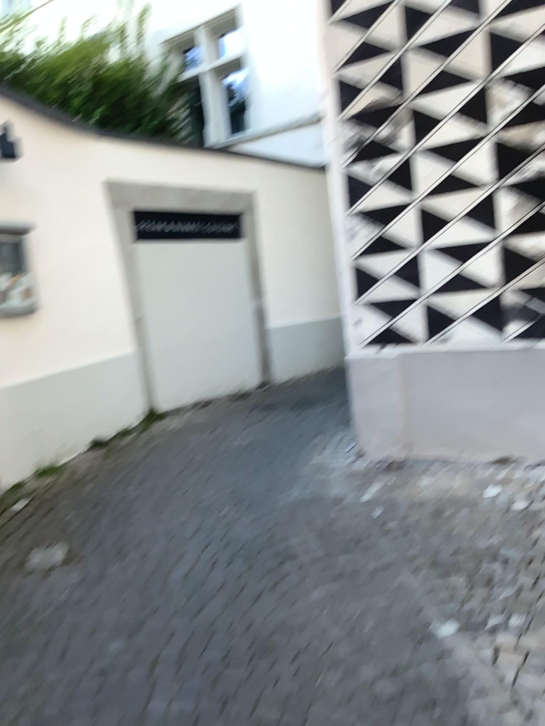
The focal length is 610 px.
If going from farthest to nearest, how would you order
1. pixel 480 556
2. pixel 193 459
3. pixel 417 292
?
pixel 193 459
pixel 417 292
pixel 480 556

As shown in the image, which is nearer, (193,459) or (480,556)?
(480,556)

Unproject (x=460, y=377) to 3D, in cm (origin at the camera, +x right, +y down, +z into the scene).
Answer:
(106, 13, 344)

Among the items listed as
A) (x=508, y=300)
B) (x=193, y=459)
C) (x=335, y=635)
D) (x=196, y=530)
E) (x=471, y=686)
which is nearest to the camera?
(x=471, y=686)

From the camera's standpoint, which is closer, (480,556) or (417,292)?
(480,556)

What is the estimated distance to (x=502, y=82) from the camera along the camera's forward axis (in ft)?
9.96

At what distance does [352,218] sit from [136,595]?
2376 mm

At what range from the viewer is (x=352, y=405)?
152 inches

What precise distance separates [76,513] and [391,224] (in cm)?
235

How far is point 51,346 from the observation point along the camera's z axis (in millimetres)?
4215

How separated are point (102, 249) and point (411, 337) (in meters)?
2.73

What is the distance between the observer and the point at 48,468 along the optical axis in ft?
13.0

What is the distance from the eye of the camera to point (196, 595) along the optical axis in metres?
2.34

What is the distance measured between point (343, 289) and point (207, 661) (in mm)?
2334

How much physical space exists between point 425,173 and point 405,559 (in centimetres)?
203

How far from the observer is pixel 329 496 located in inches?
126

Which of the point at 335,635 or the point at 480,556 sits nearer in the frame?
the point at 335,635

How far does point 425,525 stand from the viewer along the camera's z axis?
2770 mm

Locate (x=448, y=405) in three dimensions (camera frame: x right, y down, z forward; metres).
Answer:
(1.02, 0.29, 3.49)

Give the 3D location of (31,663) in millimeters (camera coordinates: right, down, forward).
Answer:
(-794, 1021, 2014)

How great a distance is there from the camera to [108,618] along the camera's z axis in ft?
7.33

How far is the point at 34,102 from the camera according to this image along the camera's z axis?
4461 mm

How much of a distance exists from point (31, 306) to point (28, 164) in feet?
3.26
